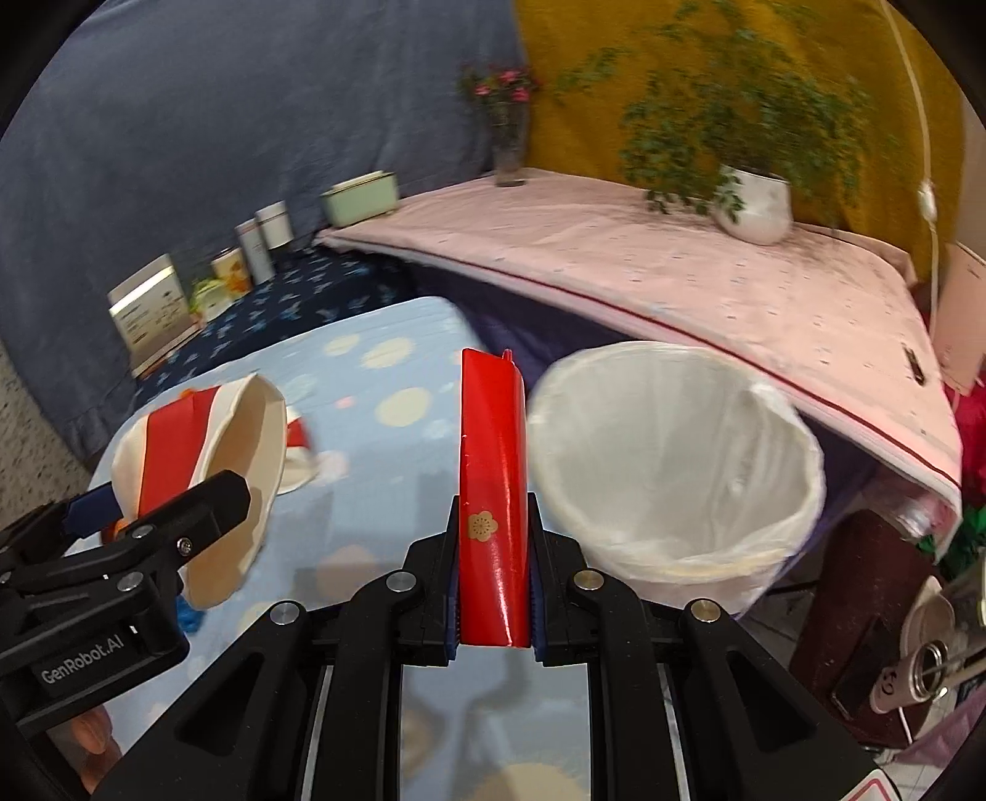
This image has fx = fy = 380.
Input: When you look at this photo, can you tell me which of the two, the flattened red box or the white-lined trash bin, is positioned farther away from the camera that took it?
Output: white-lined trash bin
Input: How wide must the gripper open to fit around the flattened red box (cm)? Number only.
Output: 1.8
Input: Estimate the distance between the camera and the pink-covered ledge. In cm, please. Number only.
Output: 45.0
Input: Depth reading at the potted plant (cm)? Number only.
Output: 48.0
